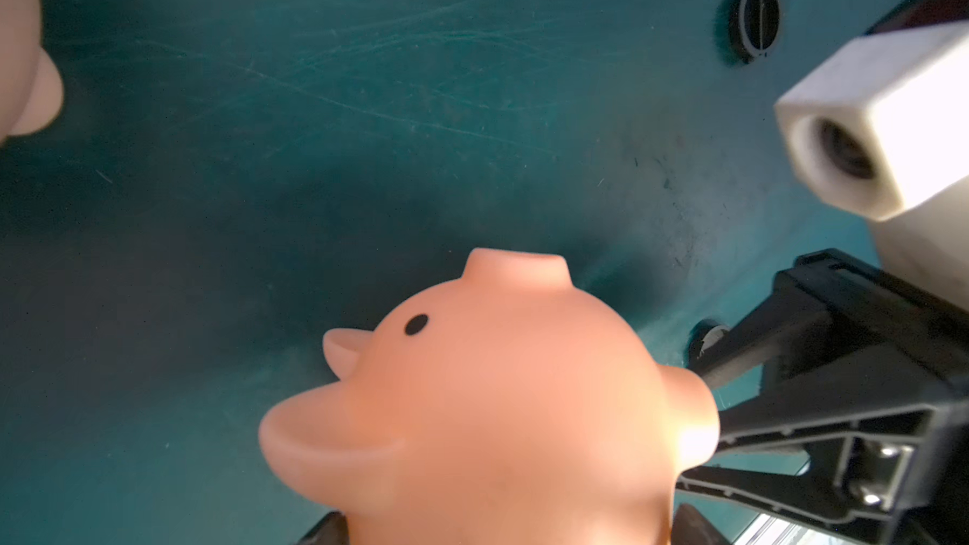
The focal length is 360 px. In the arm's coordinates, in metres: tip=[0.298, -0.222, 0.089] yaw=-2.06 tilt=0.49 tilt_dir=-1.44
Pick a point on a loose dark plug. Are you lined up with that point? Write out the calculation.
Loose dark plug: pixel (755, 17)
Going straight down, the gripper lands at: (508, 499)
Error right in the image ≈ 0.172 m
Error up in the image ≈ 0.165 m
Image right, in the arm's axes = (cos(yaw), sin(yaw)) = (cos(-2.06), sin(-2.06)) = (-0.470, -0.883)
Image up, in the arm's axes = (-sin(yaw), cos(yaw)) = (0.883, -0.470)
Move = error right × image right + error up × image up = 0.172 × (-0.470, -0.883) + 0.165 × (0.883, -0.470) = (0.065, -0.229) m
Target = tip + move = (0.298, -0.222) + (0.065, -0.229) = (0.363, -0.451) m
Length of the move = √(0.065² + (-0.229)²) = 0.238 m
Lined up (within 0.02 m)? 0.238 ≥ 0.02, so no
